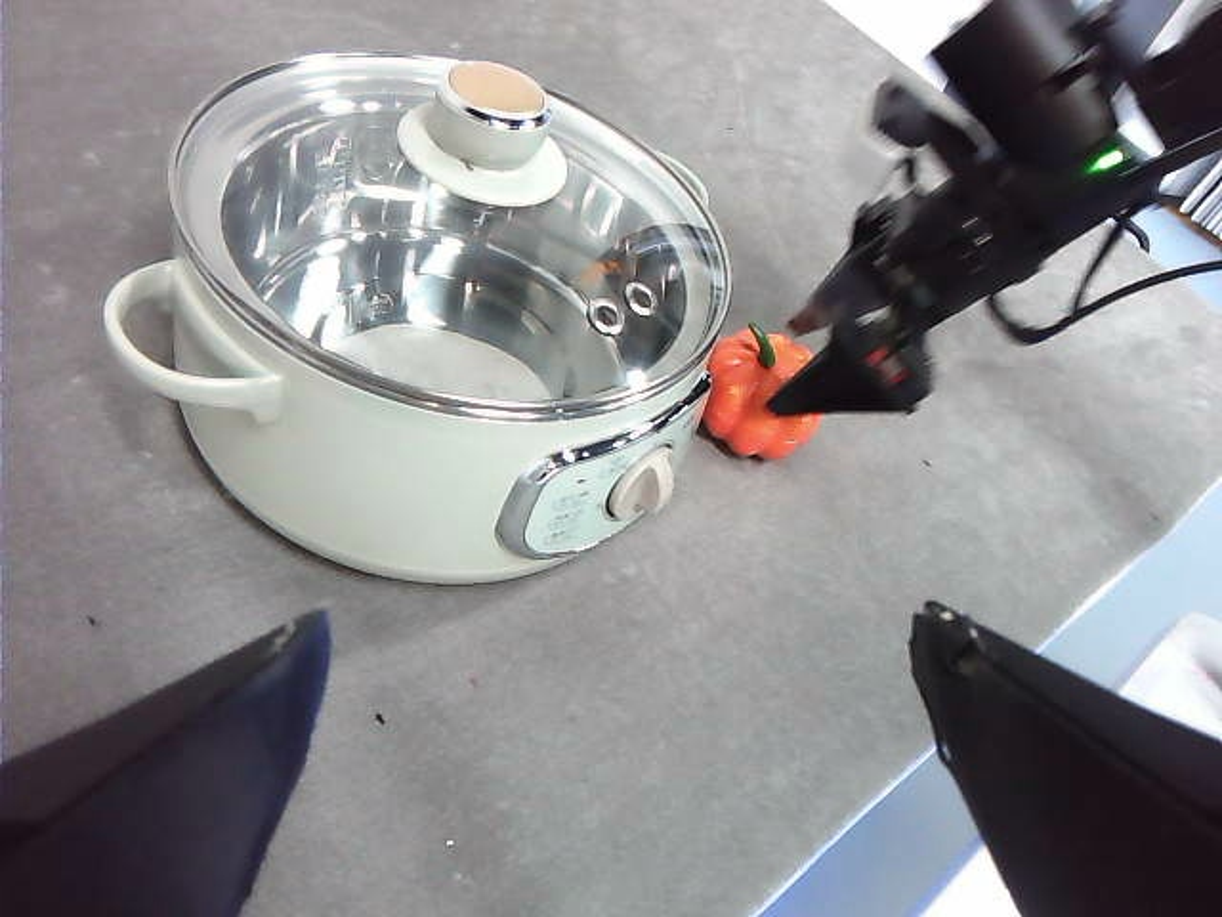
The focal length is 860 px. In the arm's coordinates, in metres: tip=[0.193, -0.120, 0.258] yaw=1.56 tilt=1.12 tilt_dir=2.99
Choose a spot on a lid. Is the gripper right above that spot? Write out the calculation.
Lid: pixel (447, 285)
Going straight down, the gripper lands: below the picture
Offset right in the picture ≈ -0.046 m
Offset up in the picture ≈ 0.338 m
Picture right, in the arm's axes = (cos(yaw), sin(yaw)) = (cos(1.56), sin(1.56)) = (0.011, 1.000)
Picture up, in the arm's axes = (-sin(yaw), cos(yaw)) = (-1.000, 0.011)
Move = offset right * picture right + offset up * picture up = -0.046 * (0.011, 1.000) + 0.338 * (-1.000, 0.011) = (-0.339, -0.042) m
New position = tip + move = (0.193, -0.120) + (-0.339, -0.042) = (-0.146, -0.162) m
Length of the move = sqrt((-0.339)^2 + (-0.042)^2) = 0.342 m
Lined up (within 0.02 m)? 0.342 >= 0.02, so no
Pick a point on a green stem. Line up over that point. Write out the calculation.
Green stem: pixel (760, 339)
Going straight down, the gripper lands: below the picture
Offset right in the picture ≈ 0.135 m
Offset up in the picture ≈ 0.320 m
Picture right, in the arm's axes = (cos(yaw), sin(yaw)) = (cos(1.56), sin(1.56)) = (0.011, 1.000)
Picture up, in the arm's axes = (-sin(yaw), cos(yaw)) = (-1.000, 0.011)
Move = offset right * picture right + offset up * picture up = 0.135 * (0.011, 1.000) + 0.320 * (-1.000, 0.011) = (-0.319, 0.139) m
New position = tip + move = (0.193, -0.120) + (-0.319, 0.139) = (-0.126, 0.019) m
Length of the move = sqrt((-0.319)^2 + 0.139^2) = 0.348 m
Lined up to begin with (within 0.02 m)? 0.348 >= 0.02, so no
